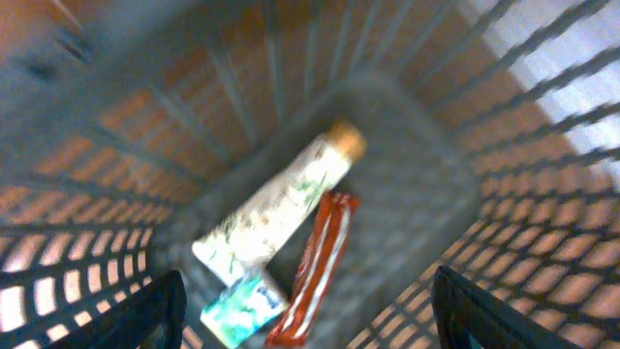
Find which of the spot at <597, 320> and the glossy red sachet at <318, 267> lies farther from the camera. The glossy red sachet at <318, 267>
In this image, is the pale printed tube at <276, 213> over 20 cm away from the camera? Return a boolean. True
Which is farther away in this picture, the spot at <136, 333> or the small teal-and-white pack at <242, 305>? The small teal-and-white pack at <242, 305>
